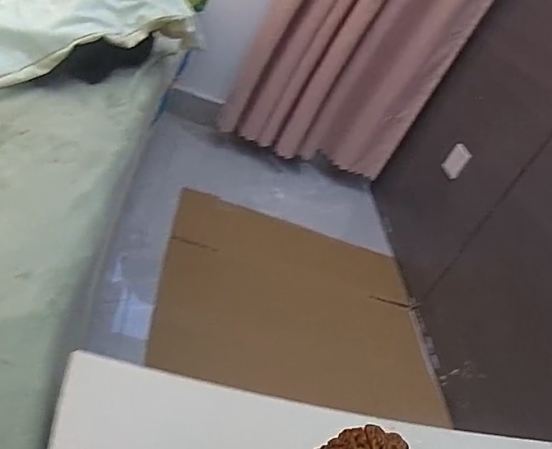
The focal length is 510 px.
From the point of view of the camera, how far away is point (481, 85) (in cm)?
145.1

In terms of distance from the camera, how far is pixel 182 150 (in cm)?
160.8

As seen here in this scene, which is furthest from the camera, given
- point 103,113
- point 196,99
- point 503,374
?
point 196,99

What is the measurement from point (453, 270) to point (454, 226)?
0.439 feet

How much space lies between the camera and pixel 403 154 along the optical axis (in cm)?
177.3

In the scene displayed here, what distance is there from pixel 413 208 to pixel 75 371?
1409 millimetres

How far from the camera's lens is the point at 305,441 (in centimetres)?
32.6

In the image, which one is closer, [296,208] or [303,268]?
[303,268]

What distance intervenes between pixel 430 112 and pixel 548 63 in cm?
54.3

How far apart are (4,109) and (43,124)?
0.191 ft

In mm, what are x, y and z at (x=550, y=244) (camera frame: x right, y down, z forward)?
(582, 22, 974)

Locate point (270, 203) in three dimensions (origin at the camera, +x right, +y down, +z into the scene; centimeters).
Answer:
(-1.9, -6.6, 155.1)

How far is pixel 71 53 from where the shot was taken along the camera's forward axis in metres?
0.621

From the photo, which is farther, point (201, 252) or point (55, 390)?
point (201, 252)

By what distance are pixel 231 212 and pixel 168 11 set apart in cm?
75.8

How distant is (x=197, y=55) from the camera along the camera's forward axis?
168.2 centimetres

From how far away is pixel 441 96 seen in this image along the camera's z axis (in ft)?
5.441

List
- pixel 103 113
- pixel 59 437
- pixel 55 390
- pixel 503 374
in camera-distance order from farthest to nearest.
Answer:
pixel 503 374 > pixel 103 113 > pixel 55 390 > pixel 59 437

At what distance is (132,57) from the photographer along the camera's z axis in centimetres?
74.0

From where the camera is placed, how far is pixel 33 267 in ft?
1.195

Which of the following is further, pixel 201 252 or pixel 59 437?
pixel 201 252

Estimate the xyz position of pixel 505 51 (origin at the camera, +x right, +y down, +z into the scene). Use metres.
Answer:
(0.662, -0.568, 1.390)

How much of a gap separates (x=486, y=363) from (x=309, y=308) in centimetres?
44.0
